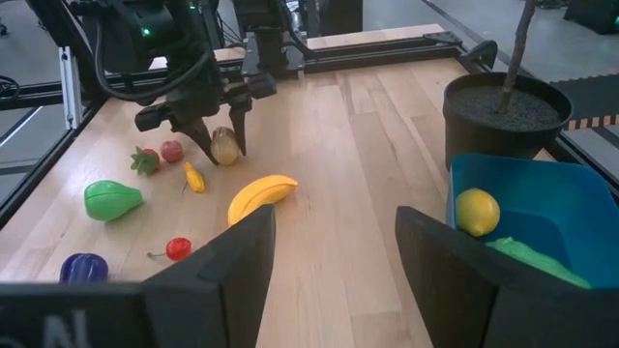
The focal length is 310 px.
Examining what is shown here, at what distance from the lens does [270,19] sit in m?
0.554

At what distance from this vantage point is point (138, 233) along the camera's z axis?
1.221ft

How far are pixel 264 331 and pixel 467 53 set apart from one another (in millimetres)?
577

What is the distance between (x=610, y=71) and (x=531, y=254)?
8.767ft

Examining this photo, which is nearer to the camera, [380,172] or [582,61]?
[380,172]

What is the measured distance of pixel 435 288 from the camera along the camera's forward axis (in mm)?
82

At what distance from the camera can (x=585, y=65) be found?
84.98 inches

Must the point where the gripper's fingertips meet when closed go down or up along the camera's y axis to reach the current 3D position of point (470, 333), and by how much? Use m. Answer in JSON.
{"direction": "down", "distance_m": 0.017}

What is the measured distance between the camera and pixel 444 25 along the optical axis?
2930mm

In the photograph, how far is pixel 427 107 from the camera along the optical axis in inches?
20.02

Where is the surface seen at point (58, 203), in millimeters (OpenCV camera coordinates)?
(-343, 44, 425)

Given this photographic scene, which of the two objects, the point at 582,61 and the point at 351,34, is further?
the point at 582,61

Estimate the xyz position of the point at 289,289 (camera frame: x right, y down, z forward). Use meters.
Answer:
(-0.018, 0.114, 0.303)

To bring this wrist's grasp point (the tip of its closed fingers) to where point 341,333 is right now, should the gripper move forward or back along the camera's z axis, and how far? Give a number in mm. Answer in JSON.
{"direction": "forward", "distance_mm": 159}

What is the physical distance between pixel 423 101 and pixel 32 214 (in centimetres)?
59.7

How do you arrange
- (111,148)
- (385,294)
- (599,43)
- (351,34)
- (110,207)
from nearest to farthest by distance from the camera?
(385,294) → (110,207) → (111,148) → (351,34) → (599,43)

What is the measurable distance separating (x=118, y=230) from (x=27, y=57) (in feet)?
12.433

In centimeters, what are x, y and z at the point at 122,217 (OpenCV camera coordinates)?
(-23.5, 5.9, 39.3)

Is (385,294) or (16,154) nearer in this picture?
(385,294)

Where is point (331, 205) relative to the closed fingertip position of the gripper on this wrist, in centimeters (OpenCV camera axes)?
(1.7, 2.2, 26.7)

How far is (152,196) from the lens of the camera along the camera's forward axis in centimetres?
41.7

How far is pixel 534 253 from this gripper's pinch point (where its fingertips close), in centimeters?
25.7

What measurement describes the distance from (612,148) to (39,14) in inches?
88.94

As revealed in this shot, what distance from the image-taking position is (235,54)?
2.350ft

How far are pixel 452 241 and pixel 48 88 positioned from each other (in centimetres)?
84.9

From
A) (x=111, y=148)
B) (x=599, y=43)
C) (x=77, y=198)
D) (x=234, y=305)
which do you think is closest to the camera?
(x=234, y=305)

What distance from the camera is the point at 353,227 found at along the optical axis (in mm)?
349
